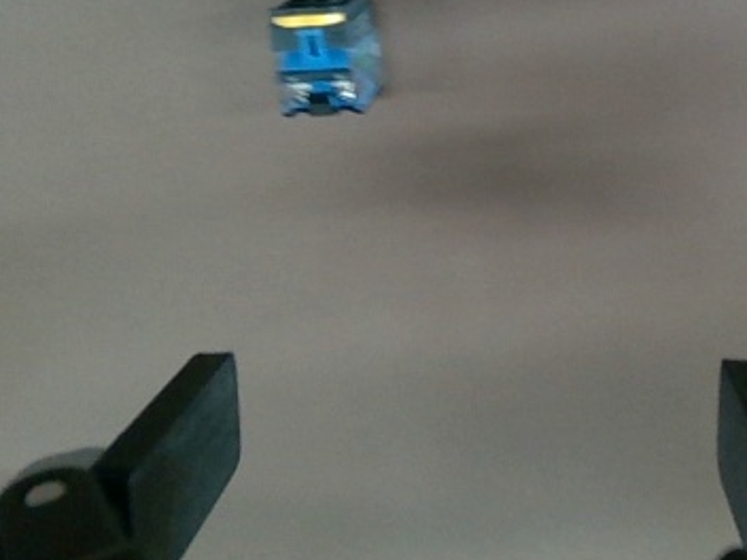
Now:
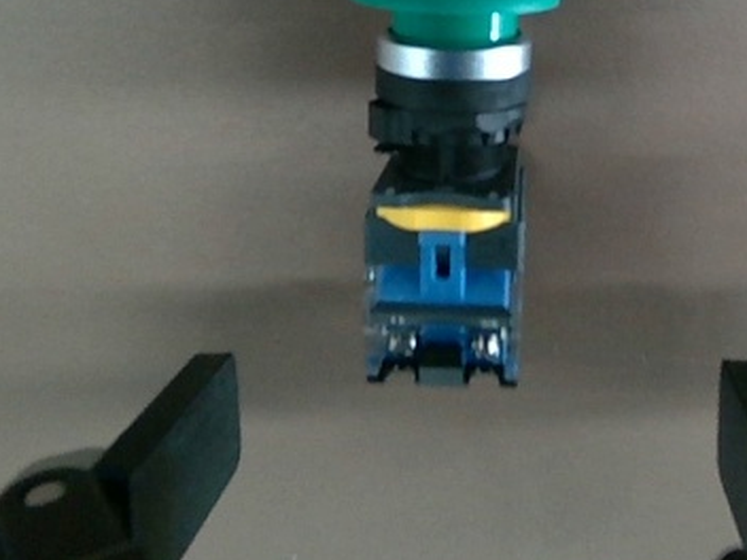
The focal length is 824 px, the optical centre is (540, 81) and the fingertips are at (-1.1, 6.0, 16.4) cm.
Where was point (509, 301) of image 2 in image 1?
[352, 65]
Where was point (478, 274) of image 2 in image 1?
[332, 51]
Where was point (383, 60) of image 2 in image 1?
out of view
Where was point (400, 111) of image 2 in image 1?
out of view
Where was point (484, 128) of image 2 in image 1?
out of view
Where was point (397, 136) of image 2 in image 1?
out of view
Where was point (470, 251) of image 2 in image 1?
[326, 38]
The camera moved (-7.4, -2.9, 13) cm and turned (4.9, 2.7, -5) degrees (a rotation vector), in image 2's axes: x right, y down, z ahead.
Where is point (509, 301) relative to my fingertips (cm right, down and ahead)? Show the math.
Match in image 1: (352, 65)
Lens distortion: small
With the camera's turn undone = (352, 65) rotated by (-4.9, -2.7, 5) degrees = (310, 117)
Parallax in x = 310 - 509 = -199 px
Pixels from centre = 310 - 540 = -230 px
Depth = (focal length * move right - pixels from centre * move ahead) / parallax = (824 * (-7.4) - (-230) * 13) / (-199) = (-6097.6 - (-2990)) / (-199) = -3107.6 / (-199) = 15.6 cm
Right of the camera = (x - centre x) * depth / focal length = (509 - 540) * 15.6 / 824 = -0.6 cm
Down from the camera = (y - centre y) * depth / focal length = (301 - 81) * 15.6 / 824 = 4.2 cm
From the fingertips = (right, down, depth) - fingertips = (-0.6, 4.2, 15.6) - (-1.1, 6.0, 16.4) = (0.5, -1.8, -0.8) cm
Is that point where the fingertips would close? no
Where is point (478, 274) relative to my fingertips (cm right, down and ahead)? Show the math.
Match in image 1: (332, 51)
Lens distortion: small
With the camera's turn undone = (332, 51) rotated by (-4.9, -2.7, 5) degrees = (291, 102)
Parallax in x = 291 - 478 = -187 px
Pixels from centre = 291 - 540 = -249 px
Depth = (focal length * move right - pixels from centre * move ahead) / parallax = (824 * (-7.4) - (-249) * 13) / (-187) = (-6097.6 - (-3237)) / (-187) = -2860.6 / (-187) = 15.3 cm
Right of the camera = (x - centre x) * depth / focal length = (478 - 540) * 15.3 / 824 = -1.2 cm
Down from the camera = (y - centre y) * depth / focal length = (274 - 81) * 15.3 / 824 = 3.6 cm
From the fingertips = (right, down, depth) - fingertips = (-1.2, 3.6, 15.3) - (-1.1, 6.0, 16.4) = (-0.1, -2.4, -1.1) cm
Is that point where the fingertips would close? no
